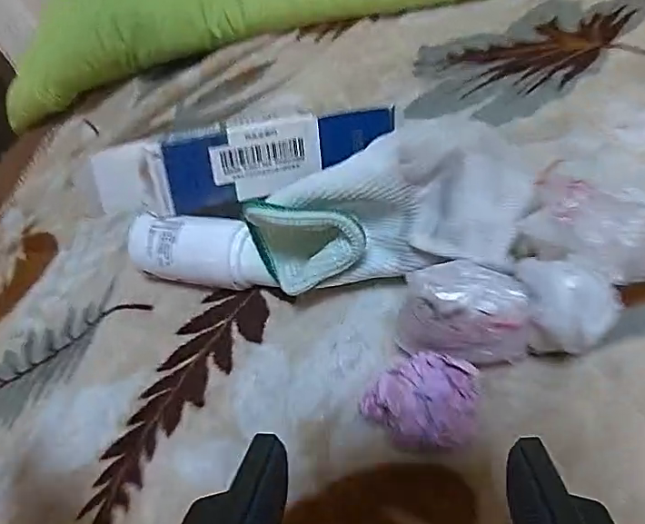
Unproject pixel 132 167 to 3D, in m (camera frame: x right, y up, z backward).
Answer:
(-0.094, 0.047, -0.262)

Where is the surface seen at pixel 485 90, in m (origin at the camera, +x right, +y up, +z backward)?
(0.083, 0.092, -0.275)

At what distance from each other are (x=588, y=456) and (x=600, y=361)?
3.1 centimetres

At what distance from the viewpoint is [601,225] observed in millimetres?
136

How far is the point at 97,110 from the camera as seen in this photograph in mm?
546

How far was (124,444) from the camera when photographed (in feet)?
0.696

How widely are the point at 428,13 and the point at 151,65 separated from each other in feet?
0.895

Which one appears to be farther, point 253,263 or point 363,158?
point 253,263

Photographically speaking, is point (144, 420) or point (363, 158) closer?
point (363, 158)

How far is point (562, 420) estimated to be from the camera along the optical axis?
14.4 centimetres

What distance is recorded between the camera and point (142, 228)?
0.809 feet

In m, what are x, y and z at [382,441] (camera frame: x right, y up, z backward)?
(0.018, -0.056, -0.167)

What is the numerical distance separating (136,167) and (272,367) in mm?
125

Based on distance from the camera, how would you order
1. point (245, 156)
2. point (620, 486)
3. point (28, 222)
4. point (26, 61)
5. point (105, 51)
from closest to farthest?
point (620, 486)
point (245, 156)
point (28, 222)
point (105, 51)
point (26, 61)

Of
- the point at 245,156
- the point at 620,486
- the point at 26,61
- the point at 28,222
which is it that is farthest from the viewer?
the point at 26,61

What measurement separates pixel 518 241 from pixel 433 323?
1.47 inches

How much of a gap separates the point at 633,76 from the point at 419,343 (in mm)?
178

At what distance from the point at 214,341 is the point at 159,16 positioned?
1.171 ft

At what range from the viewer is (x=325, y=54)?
0.391 m

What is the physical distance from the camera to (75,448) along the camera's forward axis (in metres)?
0.221

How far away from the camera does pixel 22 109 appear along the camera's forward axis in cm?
59.0

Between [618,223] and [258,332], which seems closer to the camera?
[618,223]

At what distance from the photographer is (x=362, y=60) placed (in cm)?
35.7
